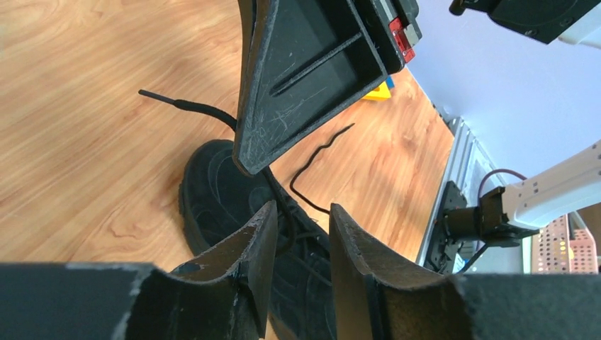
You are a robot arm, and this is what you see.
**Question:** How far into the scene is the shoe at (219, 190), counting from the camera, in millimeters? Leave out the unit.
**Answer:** 274

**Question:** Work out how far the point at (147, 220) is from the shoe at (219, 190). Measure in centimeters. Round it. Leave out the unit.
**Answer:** 8

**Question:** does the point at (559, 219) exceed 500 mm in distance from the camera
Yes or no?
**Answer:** yes

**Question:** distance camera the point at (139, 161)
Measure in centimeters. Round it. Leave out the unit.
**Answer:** 29

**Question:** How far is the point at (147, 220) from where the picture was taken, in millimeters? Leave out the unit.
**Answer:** 286

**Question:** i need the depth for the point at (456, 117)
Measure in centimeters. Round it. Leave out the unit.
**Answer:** 77

